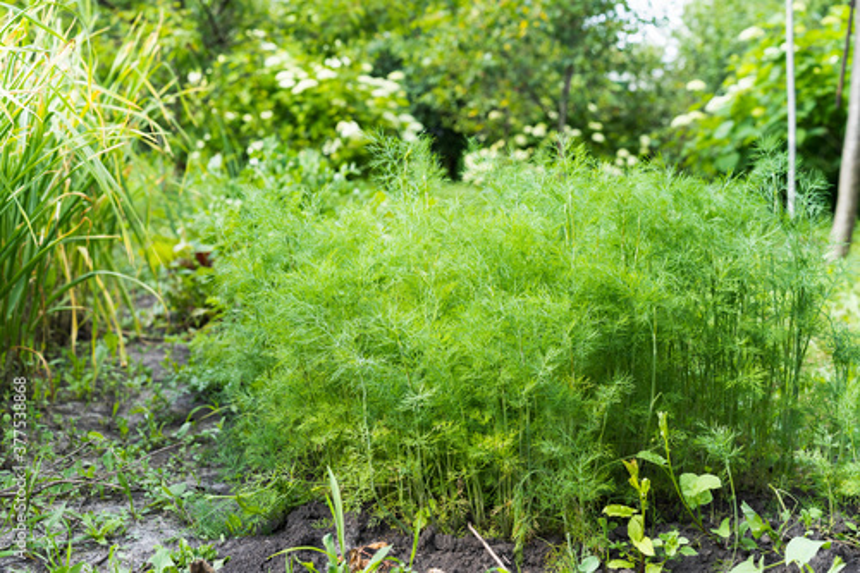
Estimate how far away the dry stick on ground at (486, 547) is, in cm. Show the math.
Edges: (467, 523), (508, 572)
Physical span ≈ 14.8 cm
Apparent span = sqrt((508 - 467)^2 + (572 - 523)^2) = 64 px
Focal length ≈ 700 px
Distance from the camera = focal length * physical span / apparent span = 700 * 14.8 / 64 = 161.9 cm
